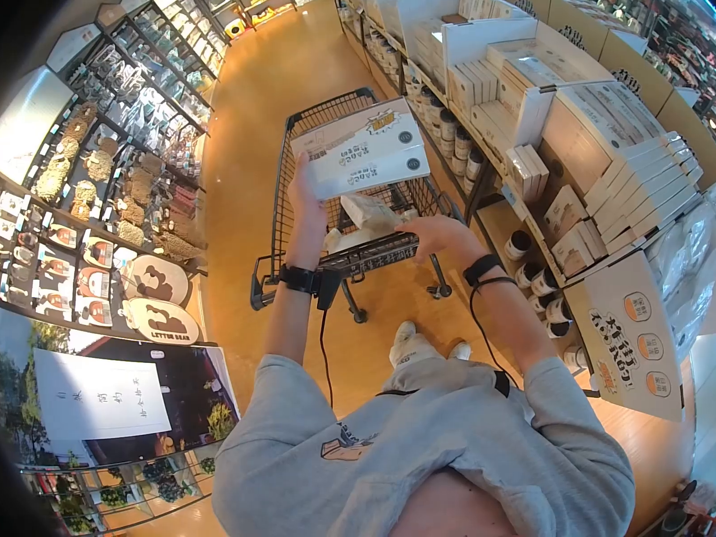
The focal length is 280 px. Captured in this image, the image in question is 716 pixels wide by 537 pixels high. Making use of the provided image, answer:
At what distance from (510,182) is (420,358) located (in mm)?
614

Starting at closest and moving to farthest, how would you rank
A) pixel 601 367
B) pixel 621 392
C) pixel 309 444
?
pixel 309 444, pixel 621 392, pixel 601 367

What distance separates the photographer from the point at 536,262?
0.89 metres

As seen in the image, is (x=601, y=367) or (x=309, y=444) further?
(x=601, y=367)

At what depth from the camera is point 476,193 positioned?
1.07 m

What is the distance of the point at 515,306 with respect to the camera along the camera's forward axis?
0.37m

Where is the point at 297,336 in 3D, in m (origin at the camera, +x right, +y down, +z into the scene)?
(-0.099, 0.109, 0.432)

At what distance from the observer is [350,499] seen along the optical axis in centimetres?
14.3

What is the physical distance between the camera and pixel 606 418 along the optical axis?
818mm

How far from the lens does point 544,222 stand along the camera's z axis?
0.73m

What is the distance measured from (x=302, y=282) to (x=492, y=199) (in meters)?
1.08

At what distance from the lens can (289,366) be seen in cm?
38.5

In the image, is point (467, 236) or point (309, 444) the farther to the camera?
point (467, 236)

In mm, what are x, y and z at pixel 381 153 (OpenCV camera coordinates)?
(36, -190, 429)

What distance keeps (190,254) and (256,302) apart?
1.68 m

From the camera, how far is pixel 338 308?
1.67 metres

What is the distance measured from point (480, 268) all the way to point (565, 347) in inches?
34.14

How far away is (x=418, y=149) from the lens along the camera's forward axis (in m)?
0.43

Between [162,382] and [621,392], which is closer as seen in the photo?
[621,392]

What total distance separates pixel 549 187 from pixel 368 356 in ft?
4.41

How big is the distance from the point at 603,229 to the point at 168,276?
245.6 cm

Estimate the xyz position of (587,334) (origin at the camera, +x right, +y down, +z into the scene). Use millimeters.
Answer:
(659, 194, 577)

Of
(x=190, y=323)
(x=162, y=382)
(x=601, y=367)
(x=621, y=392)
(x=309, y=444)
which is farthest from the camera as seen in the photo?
(x=190, y=323)
